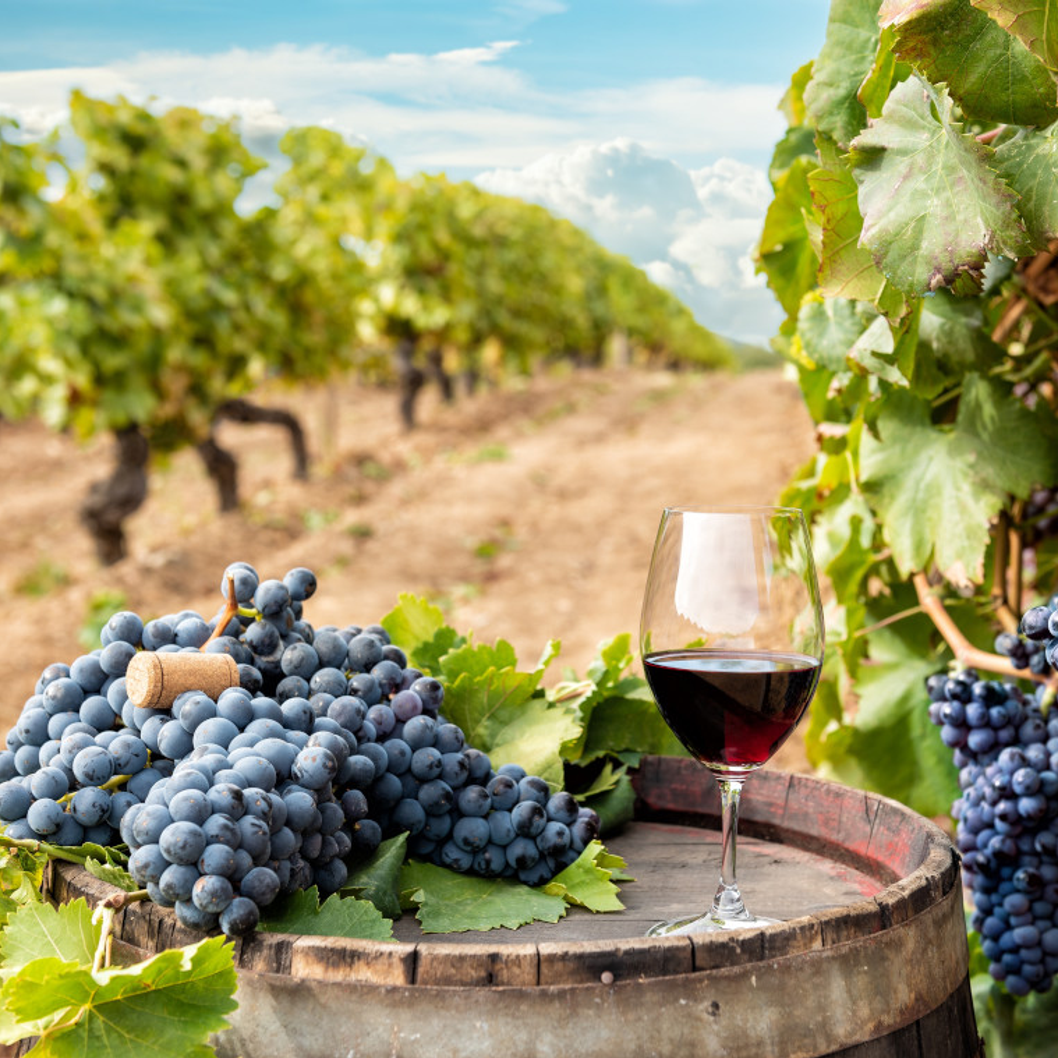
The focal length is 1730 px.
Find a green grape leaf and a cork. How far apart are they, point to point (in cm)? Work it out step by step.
Green grape leaf: pixel (920, 190), depth ≈ 75.3 cm
Cork: pixel (177, 678), depth ≈ 75.6 cm
Offset in the image plane ≈ 38.8 cm
Depth offset = 75.6 − 75.3 = 0.3 cm
Total distance = √(offset in the image plane² + depth offset²) = √(38.8² + 0.3²) = 38.8 cm
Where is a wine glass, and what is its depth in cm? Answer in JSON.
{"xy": [732, 654], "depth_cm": 74.8}
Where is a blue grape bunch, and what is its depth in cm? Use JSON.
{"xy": [266, 763], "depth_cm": 70.2}
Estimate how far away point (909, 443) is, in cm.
100.4
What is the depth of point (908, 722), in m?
1.055
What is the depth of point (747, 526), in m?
0.752
